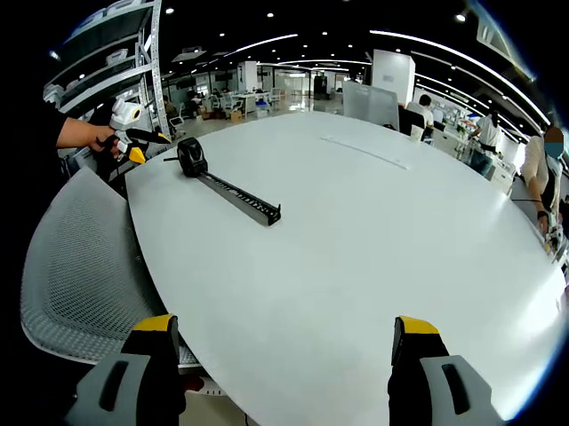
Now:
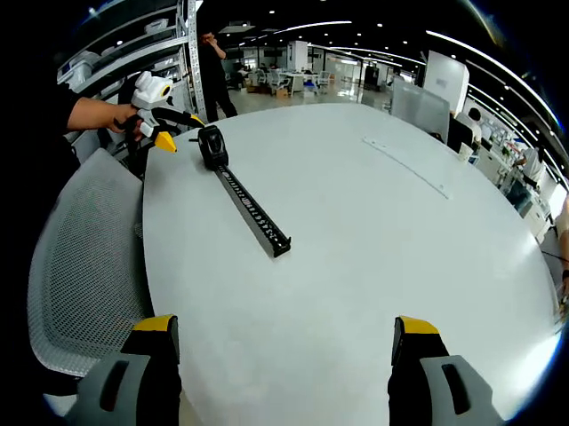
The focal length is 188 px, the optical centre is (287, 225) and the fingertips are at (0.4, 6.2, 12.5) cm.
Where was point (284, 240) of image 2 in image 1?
[274, 210]
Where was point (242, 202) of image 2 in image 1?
[229, 193]
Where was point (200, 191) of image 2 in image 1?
[185, 193]
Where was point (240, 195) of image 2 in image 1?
[226, 189]
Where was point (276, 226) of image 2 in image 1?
[264, 202]
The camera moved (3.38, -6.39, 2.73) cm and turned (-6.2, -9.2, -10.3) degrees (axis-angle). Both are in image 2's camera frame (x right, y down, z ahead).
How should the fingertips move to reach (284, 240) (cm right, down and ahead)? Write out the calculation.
Same point in image 1: (274, 210)
Lens distortion: small
Without the rotation = (274, 210) rotated by (6.2, 9.2, 10.3) degrees = (309, 190)
Parallax in y = 190 - 240 = -50 px
Pixels from centre = 190 - 225 = -35 px
Depth = (focal length * move down - pixels from centre * move ahead) / parallax = (188 * (-6.39) - (-35) * 2.73) / (-50) = (-1201.32 - (-95.55)) / (-50) = -1105.77 / (-50) = 22.1 cm
Right of the camera = (x - centre x) * depth / focal length = (284 - 287) * 22.1 / 188 = -0.4 cm
Down from the camera = (y - centre y) * depth / focal length = (240 - 225) * 22.1 / 188 = 1.8 cm
Offset = (right, down, depth) - fingertips = (-0.4, 1.8, 22.1) - (0.4, 6.2, 12.5) = (-0.8, -4.4, 9.6) cm
Would closing now pinch that exact spot? no
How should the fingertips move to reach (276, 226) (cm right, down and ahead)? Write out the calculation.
Same point in image 1: (264, 202)
Lens distortion: small
Without the rotation = (264, 202) rotated by (6.2, 9.2, 10.3) degrees = (300, 180)
Parallax in y = 180 - 226 = -46 px
Pixels from centre = 180 - 225 = -45 px
Depth = (focal length * move down - pixels from centre * move ahead) / parallax = (188 * (-6.39) - (-45) * 2.73) / (-46) = (-1201.32 - (-122.85)) / (-46) = -1078.47 / (-46) = 23.4 cm
Right of the camera = (x - centre x) * depth / focal length = (276 - 287) * 23.4 / 188 = -1.4 cm
Down from the camera = (y - centre y) * depth / focal length = (226 - 225) * 23.4 / 188 = 0.1 cm
Offset = (right, down, depth) - fingertips = (-1.4, 0.1, 23.4) - (0.4, 6.2, 12.5) = (-1.8, -6.1, 10.9) cm
Would closing now pinch that exact spot? no
